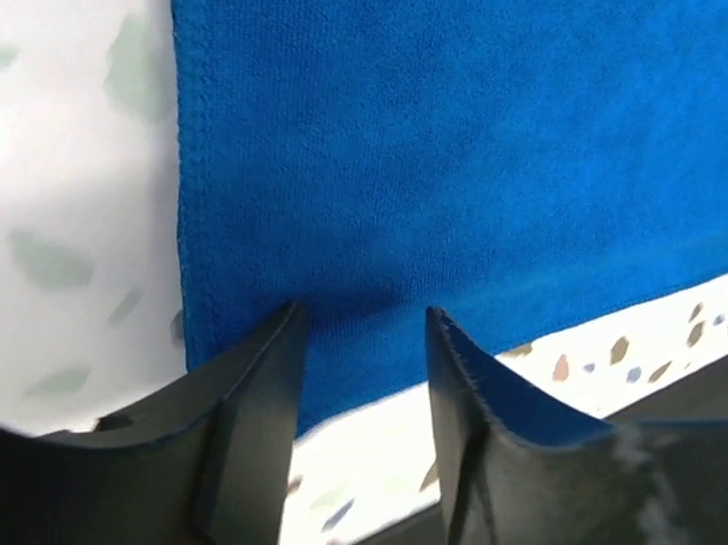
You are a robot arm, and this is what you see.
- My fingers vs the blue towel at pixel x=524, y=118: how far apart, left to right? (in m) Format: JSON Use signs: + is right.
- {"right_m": 0.048}
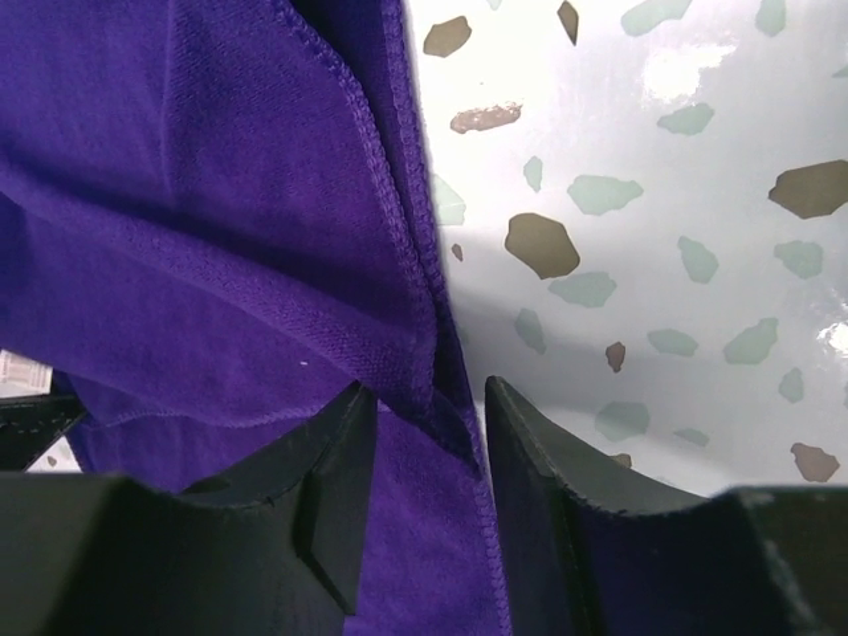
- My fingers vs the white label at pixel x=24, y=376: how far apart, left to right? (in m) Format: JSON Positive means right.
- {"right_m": -0.238}
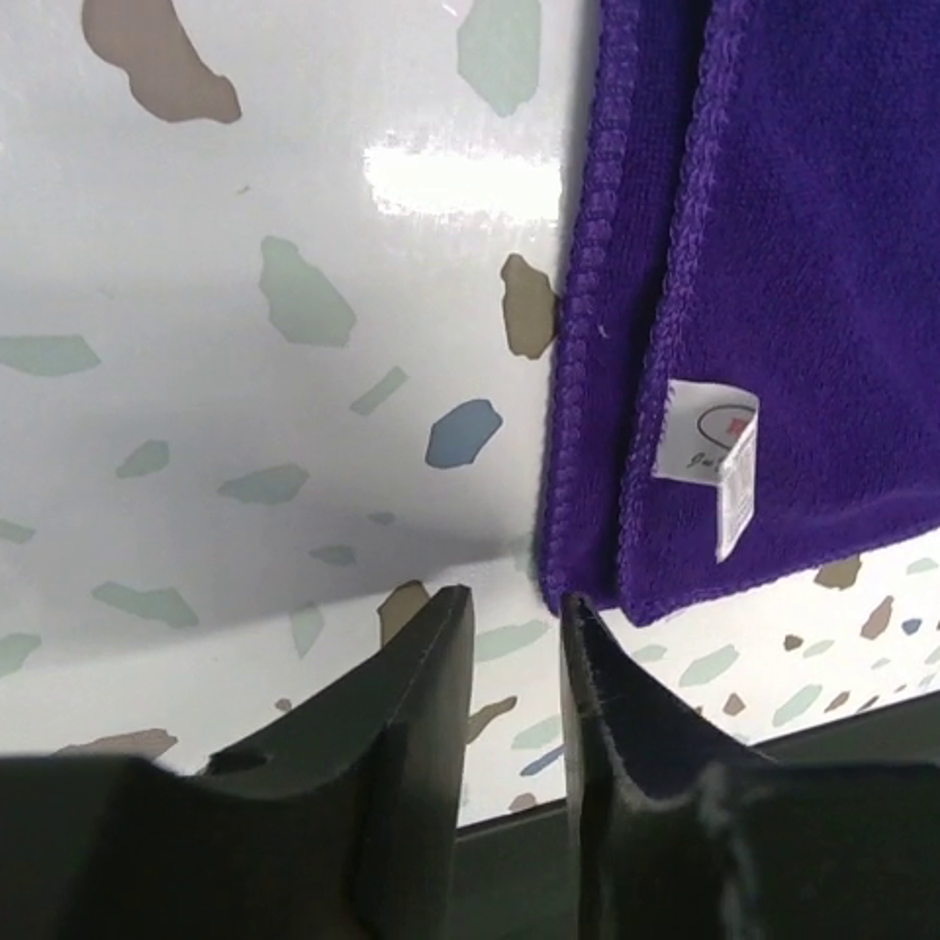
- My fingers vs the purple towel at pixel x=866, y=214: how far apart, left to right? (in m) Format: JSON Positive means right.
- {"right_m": 0.067}
